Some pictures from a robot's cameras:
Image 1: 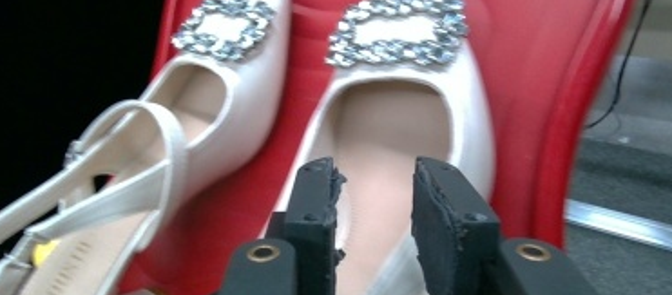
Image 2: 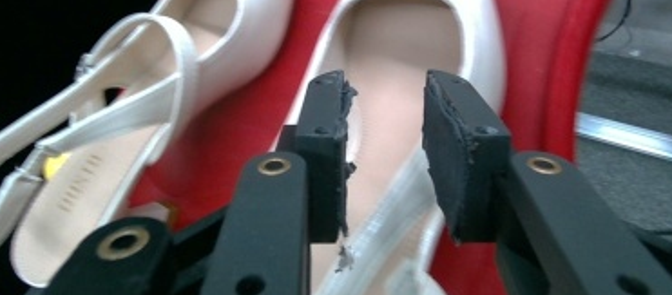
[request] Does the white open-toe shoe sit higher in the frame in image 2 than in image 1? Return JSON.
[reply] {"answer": "yes"}
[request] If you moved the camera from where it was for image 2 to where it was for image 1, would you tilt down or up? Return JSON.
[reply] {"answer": "up"}
